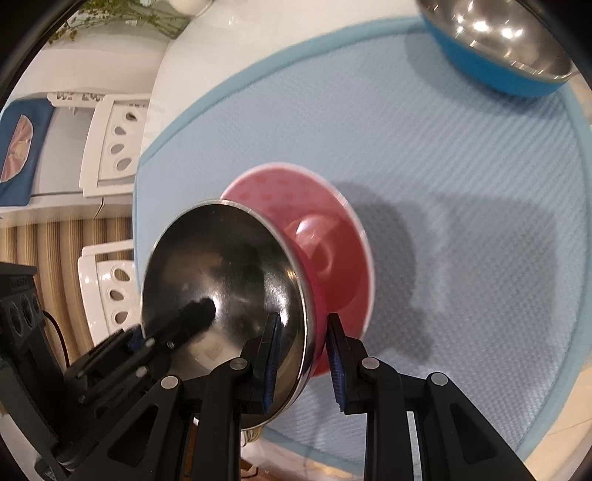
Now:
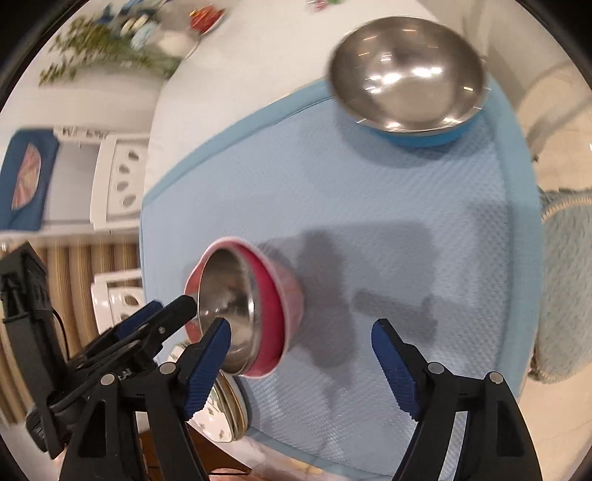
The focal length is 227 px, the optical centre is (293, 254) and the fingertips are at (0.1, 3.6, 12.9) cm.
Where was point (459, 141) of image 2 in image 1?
[538, 102]
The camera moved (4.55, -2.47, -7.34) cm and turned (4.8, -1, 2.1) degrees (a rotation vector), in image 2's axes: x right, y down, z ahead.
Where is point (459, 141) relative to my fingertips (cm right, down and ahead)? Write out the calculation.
Same point in image 1: (538, 102)
Lens distortion: too large to triangulate
Depth ≈ 13.8 cm
Right of the camera ≈ 14.3 cm
Down from the camera ≈ -9.8 cm
From the fingertips = (right, down, depth) − fingertips = (14.3, -9.8, 13.8) − (0.1, 3.6, 12.9) = (14.2, -13.4, 0.9) cm
Would the fingertips close on that exact spot? no
